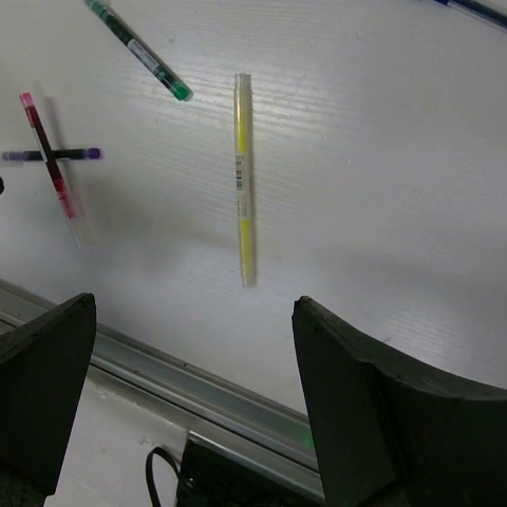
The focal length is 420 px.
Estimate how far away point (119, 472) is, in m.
0.43
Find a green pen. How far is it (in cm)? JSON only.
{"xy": [138, 51], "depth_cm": 30.4}
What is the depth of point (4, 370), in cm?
8.4
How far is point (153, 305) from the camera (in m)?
0.37
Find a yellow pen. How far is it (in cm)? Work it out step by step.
Location: (242, 174)
Edges: (241, 74), (248, 286)
Apparent size = √((248 − 241)² + (286 − 74)²) = 212 px
Actual size ≈ 15.3 cm
Distance = focal length × actual size / apparent size = 420 × 15.3 / 212 = 30.3 cm
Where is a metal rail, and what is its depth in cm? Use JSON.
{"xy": [180, 370], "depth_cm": 37.3}
